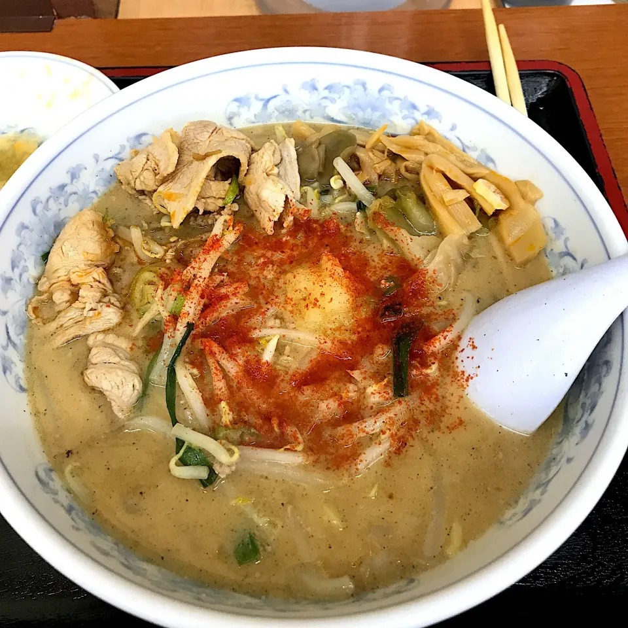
[request] farther from camera: the disposable wooden chopstick at 511,72 or the bean sprout at 207,444?
[reply] In this photo, of the disposable wooden chopstick at 511,72 and the bean sprout at 207,444, the more distant one is the disposable wooden chopstick.
[request] width of the disposable wooden chopstick at 511,72?
[reply] The estimated width of the disposable wooden chopstick at 511,72 is 0.005 metres.
[request] Ignore everything else; how wide is the bean sprout at 207,444?
[reply] The real width of the bean sprout at 207,444 is roughly 0.005 metres.
[request] Estimate the distance that separates the disposable wooden chopstick at 511,72 and the bean sprout at 207,444.
[reply] Between the disposable wooden chopstick at 511,72 and the bean sprout at 207,444, the distance is 0.201 metres.
